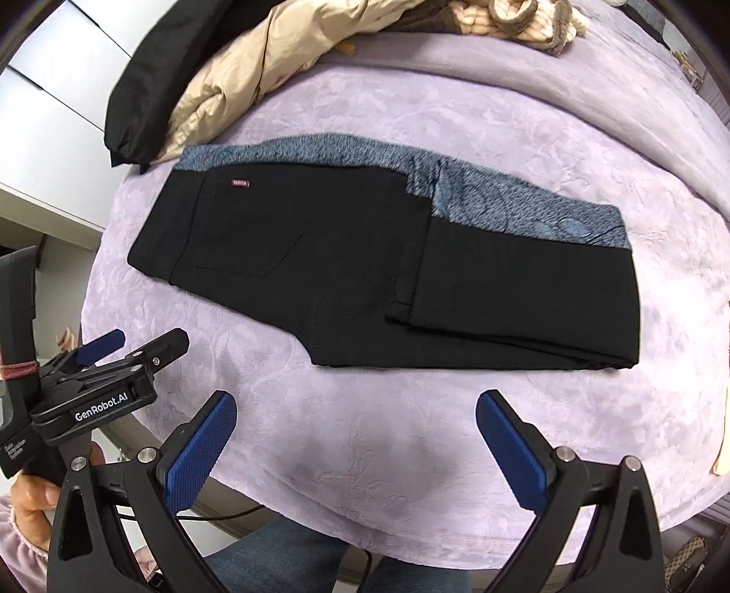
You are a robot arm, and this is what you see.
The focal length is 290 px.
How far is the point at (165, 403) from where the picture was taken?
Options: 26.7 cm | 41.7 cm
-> 26.7 cm
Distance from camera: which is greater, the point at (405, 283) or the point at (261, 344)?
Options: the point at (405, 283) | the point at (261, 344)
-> the point at (261, 344)
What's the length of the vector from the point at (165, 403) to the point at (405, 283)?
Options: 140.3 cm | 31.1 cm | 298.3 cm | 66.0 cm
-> 31.1 cm
